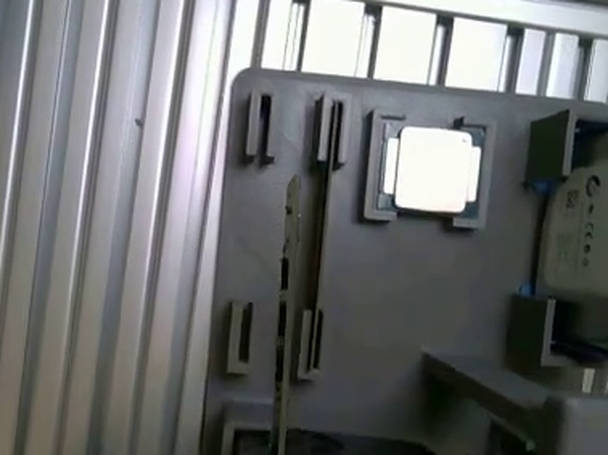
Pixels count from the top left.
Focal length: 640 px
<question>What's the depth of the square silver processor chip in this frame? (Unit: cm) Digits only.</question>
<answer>32.3</answer>
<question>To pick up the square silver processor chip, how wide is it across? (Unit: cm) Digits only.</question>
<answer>4.9</answer>
